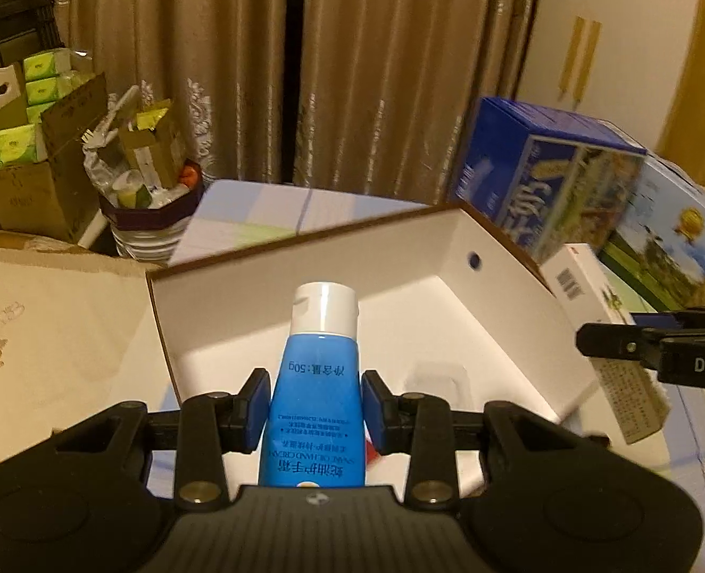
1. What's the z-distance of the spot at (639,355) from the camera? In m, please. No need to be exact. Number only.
0.16
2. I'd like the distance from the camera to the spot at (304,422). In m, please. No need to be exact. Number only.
0.12
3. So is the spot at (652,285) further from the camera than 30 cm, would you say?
Yes.
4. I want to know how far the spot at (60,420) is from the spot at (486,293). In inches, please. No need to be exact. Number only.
28
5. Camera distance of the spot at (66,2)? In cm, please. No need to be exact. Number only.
101
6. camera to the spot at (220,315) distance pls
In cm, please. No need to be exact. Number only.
36
